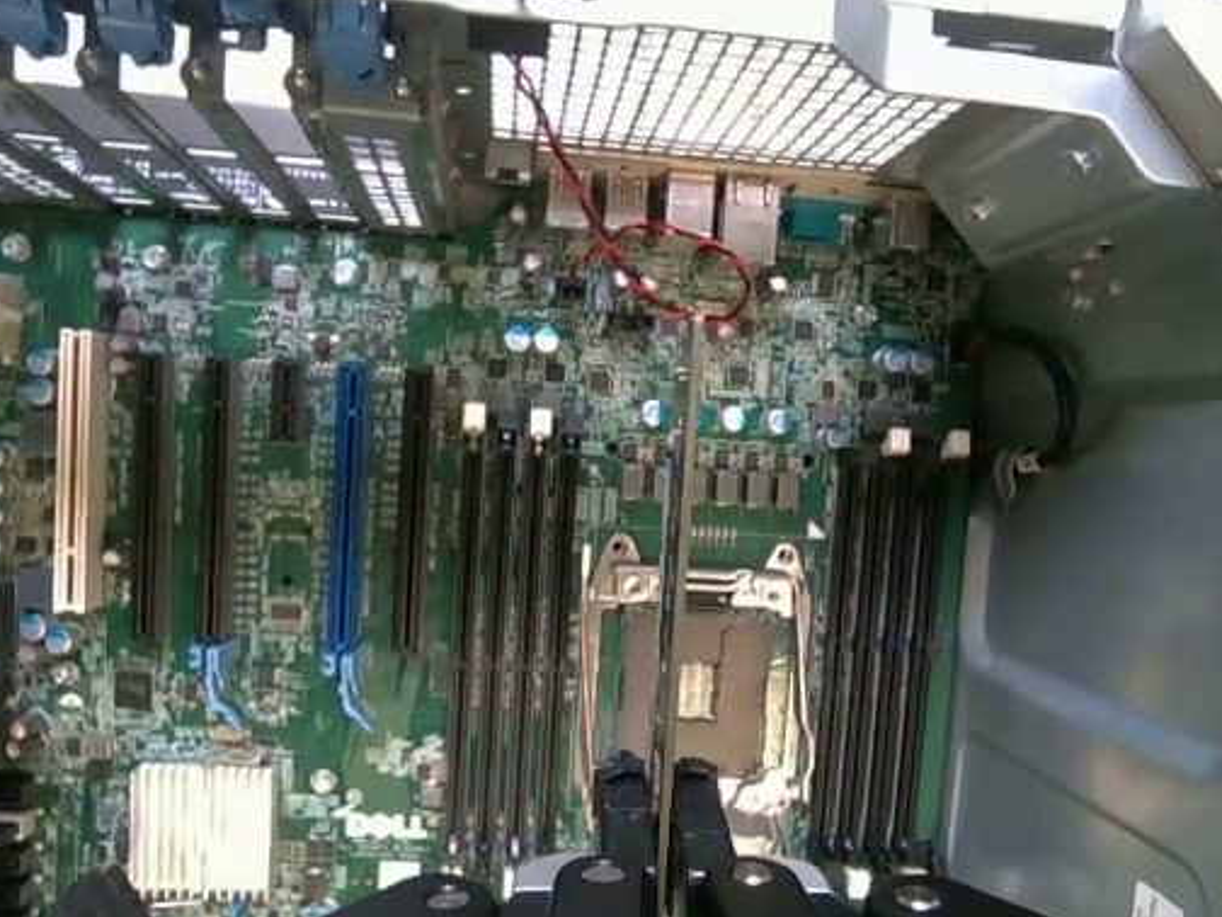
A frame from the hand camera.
Input: In which direction, right or left, would the motherboard located at (321,491) travel across the frame if it were brought toward the middle?
Output: right
Input: Would shoving the finned silver heatsink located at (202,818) rightward bring it closer to the middle of the picture?
Output: yes
Input: The motherboard located at (321,491) gets reached by a sideways scan starting at the image centre if the scan goes which way, left or right?
Output: left
